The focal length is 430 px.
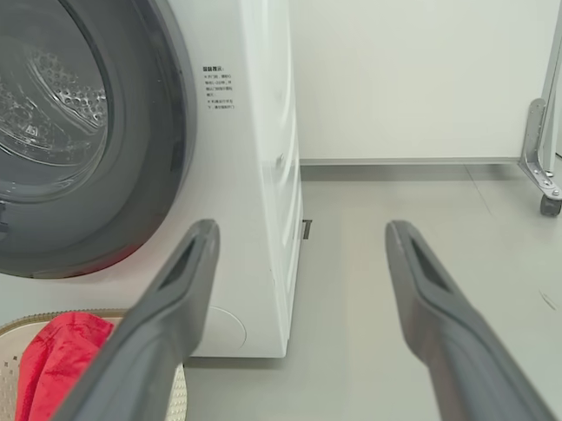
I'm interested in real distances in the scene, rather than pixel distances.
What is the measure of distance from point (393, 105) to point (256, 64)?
27.38 inches

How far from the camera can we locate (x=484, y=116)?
1.06 metres

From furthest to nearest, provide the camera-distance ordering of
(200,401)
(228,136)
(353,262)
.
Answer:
(353,262) > (200,401) > (228,136)

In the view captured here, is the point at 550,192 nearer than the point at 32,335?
No

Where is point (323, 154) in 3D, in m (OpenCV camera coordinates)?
(0.115, -0.154, 1.162)

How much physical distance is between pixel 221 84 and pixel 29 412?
1.520ft

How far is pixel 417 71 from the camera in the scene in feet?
3.37

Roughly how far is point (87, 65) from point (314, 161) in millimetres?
772

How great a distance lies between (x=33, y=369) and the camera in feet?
1.76

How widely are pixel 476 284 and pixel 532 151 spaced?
0.48 m

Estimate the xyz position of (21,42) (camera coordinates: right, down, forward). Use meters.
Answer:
(-0.292, -0.189, 0.480)

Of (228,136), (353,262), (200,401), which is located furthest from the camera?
(353,262)

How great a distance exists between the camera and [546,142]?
1.06 meters

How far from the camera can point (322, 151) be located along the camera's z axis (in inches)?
45.69

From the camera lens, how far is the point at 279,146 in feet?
2.04

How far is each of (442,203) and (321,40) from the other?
506 mm

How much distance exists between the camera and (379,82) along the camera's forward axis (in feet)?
3.45

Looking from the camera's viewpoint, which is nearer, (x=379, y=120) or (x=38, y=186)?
(x=38, y=186)

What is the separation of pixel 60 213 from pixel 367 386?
49.8 centimetres

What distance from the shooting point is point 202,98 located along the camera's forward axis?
18.14 inches

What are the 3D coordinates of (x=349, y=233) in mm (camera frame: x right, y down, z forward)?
(162, 53, 1003)

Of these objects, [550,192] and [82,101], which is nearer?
[82,101]

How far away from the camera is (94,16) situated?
41.2 centimetres
